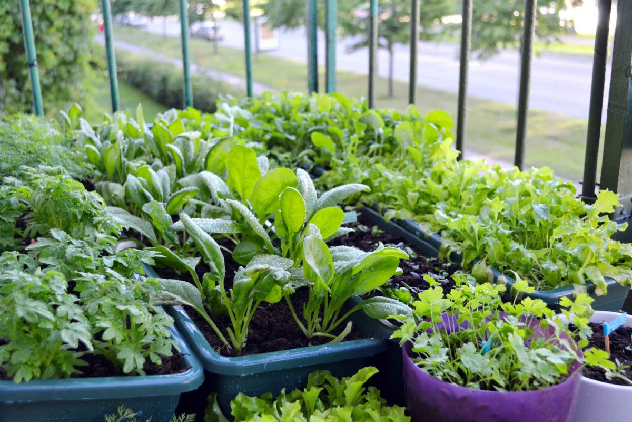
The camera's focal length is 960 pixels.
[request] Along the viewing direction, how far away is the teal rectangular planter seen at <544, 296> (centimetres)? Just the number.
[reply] 102.9
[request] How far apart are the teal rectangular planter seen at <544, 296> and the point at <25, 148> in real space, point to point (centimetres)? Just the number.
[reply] 70.0
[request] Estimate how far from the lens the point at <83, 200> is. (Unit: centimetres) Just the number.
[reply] 104.3
